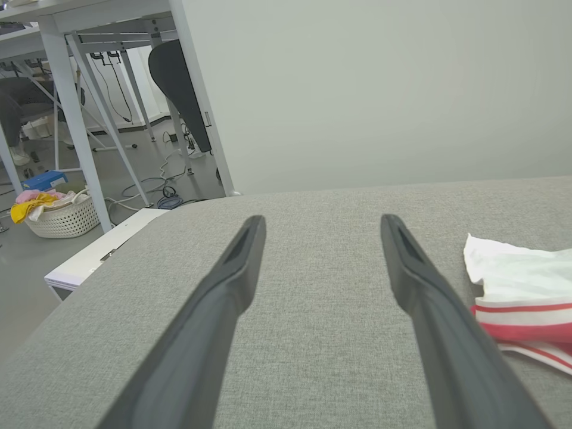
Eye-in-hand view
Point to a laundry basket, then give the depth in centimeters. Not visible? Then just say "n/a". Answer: (64, 217), 119.6 centimeters
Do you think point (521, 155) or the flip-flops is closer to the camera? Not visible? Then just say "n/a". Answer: n/a
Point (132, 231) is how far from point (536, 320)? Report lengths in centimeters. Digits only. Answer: 91.6
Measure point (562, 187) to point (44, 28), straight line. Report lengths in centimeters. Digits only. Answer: 124.3
